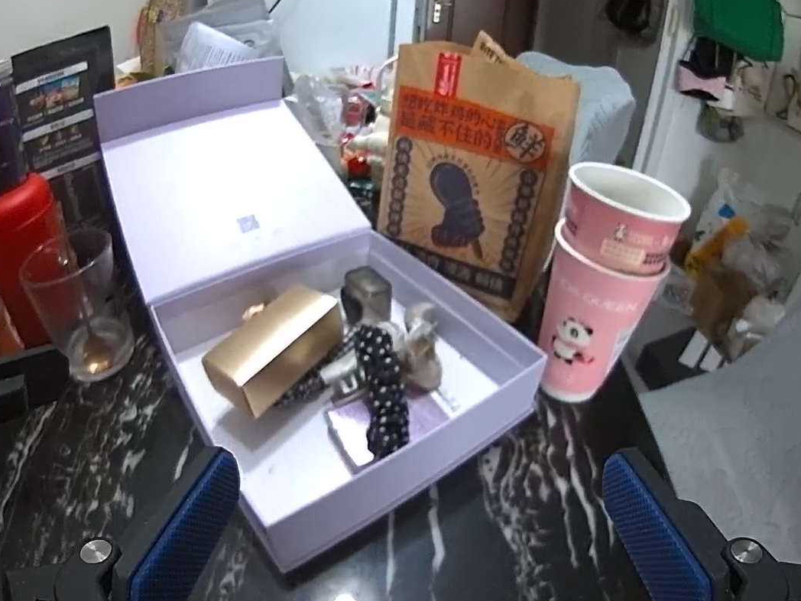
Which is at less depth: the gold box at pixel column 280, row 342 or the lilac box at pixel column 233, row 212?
the gold box

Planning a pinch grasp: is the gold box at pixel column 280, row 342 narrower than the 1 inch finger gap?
no

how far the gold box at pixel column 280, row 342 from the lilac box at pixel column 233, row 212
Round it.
17 centimeters

